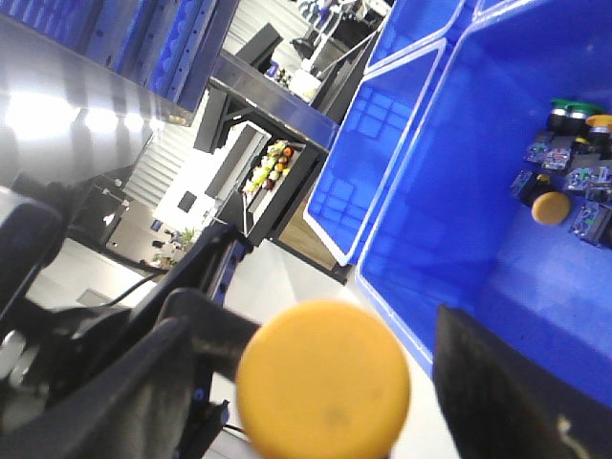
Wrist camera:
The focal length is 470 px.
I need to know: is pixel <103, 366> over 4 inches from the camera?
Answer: Yep.
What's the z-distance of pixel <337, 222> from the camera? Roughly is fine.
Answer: 41 inches.
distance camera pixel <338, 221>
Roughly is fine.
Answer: 40 inches.
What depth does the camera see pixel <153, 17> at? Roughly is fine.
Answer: 24 inches.
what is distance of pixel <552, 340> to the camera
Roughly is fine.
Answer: 18 inches.
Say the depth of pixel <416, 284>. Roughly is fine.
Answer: 23 inches.
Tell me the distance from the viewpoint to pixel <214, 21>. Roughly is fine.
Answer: 38 inches.
